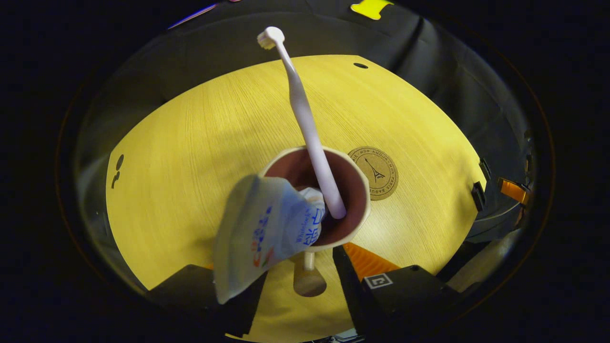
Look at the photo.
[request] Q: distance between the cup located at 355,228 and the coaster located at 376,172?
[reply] 148 mm
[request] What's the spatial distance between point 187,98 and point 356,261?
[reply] 520 mm
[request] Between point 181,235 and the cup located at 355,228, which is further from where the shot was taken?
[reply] point 181,235
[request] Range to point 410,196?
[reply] 202 mm
